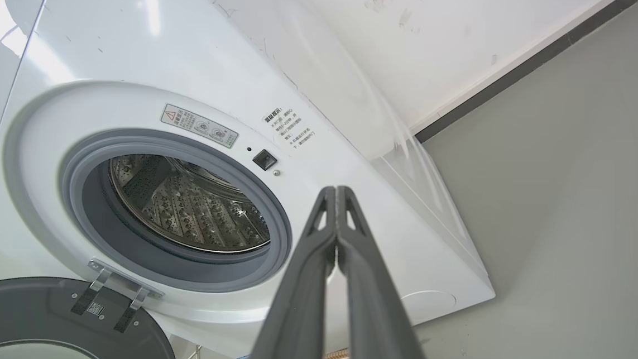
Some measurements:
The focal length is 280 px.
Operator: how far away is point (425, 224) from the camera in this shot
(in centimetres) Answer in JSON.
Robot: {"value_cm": 37}
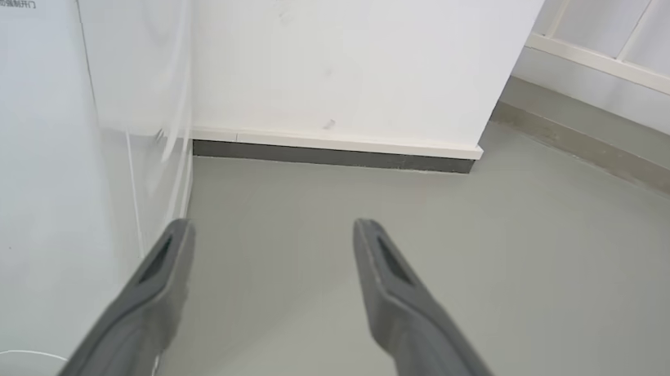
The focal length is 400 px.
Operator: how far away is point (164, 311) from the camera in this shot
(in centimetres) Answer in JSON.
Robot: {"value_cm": 8}
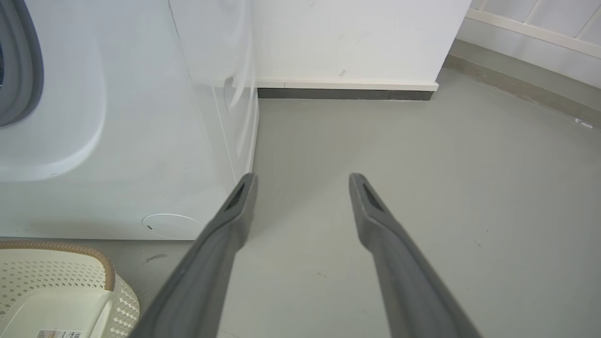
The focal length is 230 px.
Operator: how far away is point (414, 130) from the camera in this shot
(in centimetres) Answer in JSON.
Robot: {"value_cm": 79}
